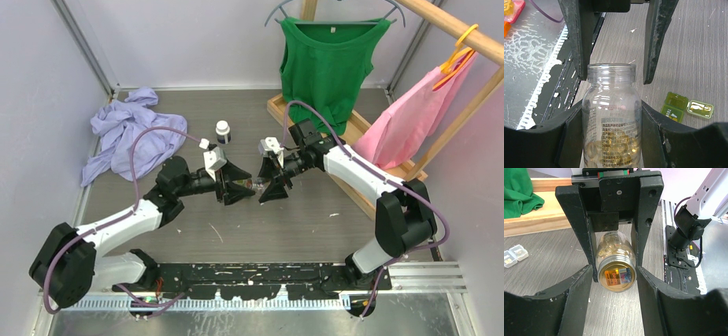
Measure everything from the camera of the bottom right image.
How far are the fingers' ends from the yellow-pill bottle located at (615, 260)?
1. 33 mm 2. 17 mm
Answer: 2. 17 mm
